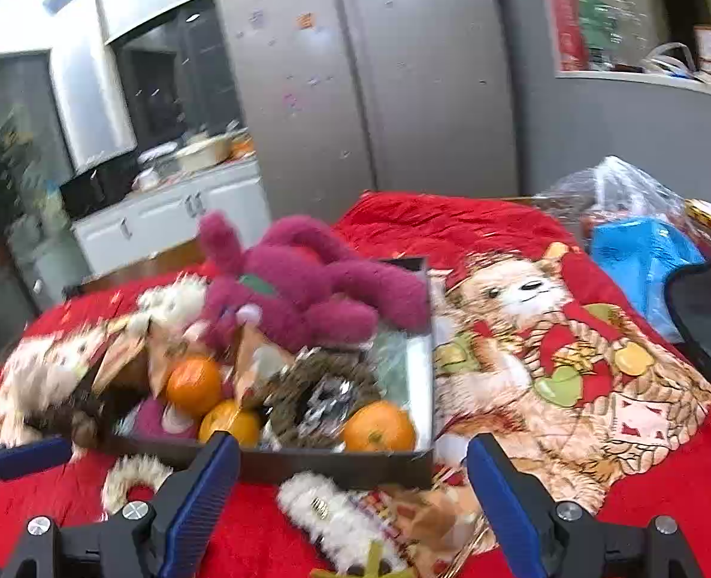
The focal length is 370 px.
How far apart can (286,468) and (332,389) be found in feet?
0.194

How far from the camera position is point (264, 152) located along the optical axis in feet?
3.878

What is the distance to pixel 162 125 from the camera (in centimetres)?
192.0

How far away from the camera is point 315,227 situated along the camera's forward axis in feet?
1.010

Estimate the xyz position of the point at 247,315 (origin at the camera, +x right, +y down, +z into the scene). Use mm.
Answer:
(-73, 17, 243)

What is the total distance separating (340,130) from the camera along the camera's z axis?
114.4cm

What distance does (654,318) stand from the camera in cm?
21.7

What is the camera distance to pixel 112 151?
6.056ft

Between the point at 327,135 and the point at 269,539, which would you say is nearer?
the point at 269,539

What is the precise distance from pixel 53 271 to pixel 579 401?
97.90 inches

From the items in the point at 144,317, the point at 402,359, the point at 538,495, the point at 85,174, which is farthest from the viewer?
the point at 85,174

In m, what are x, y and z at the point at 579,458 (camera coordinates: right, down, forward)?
(0.133, 0.095, 0.169)

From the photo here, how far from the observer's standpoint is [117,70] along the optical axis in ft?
5.540

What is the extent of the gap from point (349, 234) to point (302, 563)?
41.6 centimetres

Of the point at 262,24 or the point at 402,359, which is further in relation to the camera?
the point at 262,24

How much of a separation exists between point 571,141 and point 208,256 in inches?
39.79

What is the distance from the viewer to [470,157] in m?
1.162
